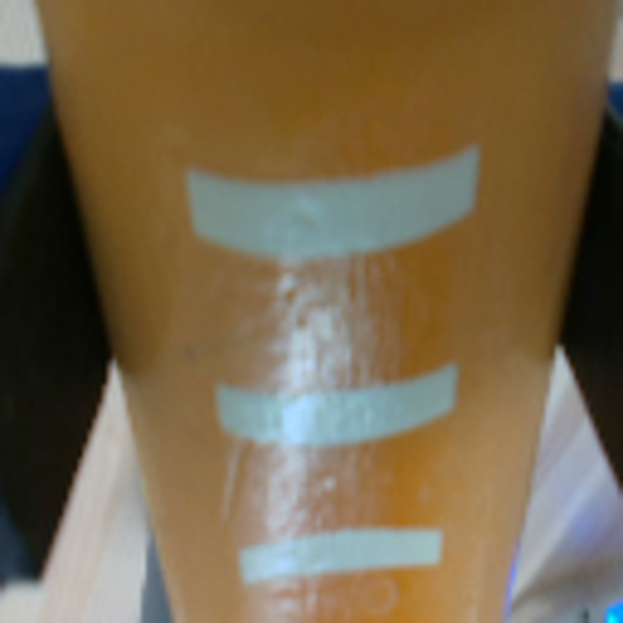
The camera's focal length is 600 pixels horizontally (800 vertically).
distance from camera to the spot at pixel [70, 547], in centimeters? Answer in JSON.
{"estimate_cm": 46.2}

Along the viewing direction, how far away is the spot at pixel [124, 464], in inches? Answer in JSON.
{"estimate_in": 16.9}

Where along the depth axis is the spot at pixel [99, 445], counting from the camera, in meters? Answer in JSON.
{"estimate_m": 0.422}

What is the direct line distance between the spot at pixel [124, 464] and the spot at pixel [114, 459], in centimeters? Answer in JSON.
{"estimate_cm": 0.7}

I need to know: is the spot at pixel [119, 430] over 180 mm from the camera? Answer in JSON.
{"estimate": true}

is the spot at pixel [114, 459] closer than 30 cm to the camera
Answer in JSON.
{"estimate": false}

